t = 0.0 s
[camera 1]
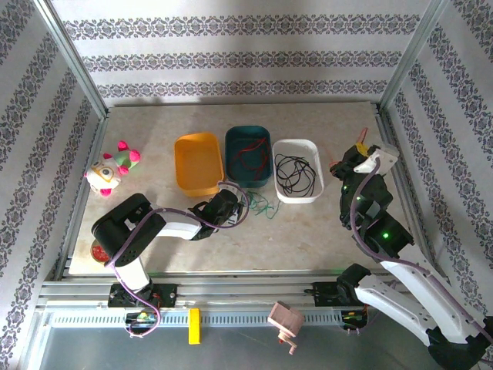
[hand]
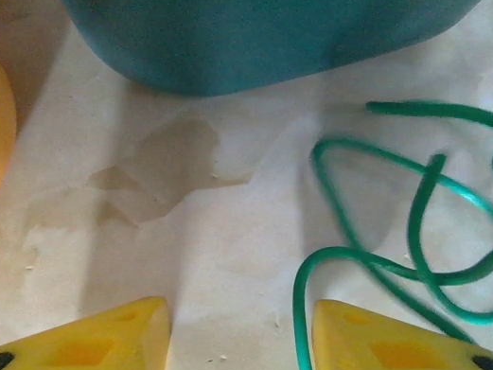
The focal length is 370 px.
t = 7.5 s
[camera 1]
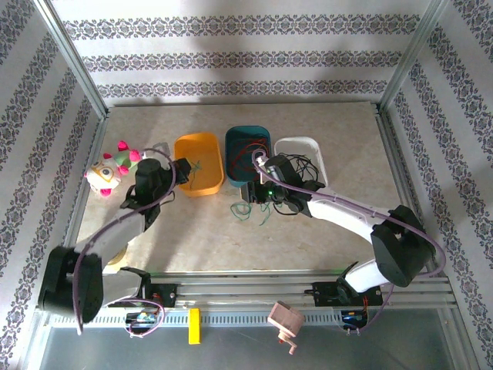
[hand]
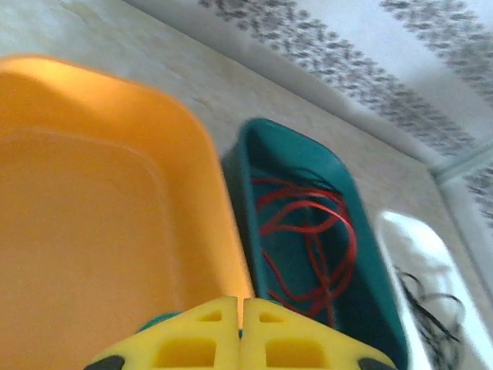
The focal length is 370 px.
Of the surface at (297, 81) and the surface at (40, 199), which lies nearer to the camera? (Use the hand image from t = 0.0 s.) surface at (40, 199)
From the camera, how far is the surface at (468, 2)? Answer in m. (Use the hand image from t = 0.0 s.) 0.111
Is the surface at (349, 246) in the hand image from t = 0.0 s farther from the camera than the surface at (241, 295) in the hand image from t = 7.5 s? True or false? False
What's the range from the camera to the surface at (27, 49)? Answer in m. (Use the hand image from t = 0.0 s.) 0.119
